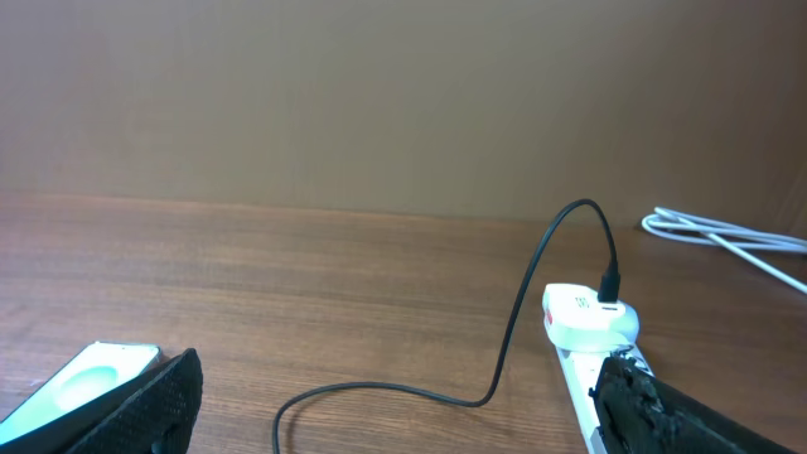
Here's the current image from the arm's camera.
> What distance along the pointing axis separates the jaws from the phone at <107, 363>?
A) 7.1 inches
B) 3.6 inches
A
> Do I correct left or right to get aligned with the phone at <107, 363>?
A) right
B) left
B
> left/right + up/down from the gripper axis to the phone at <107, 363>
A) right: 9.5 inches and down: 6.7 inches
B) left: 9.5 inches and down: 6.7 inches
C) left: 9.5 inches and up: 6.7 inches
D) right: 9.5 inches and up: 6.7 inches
B
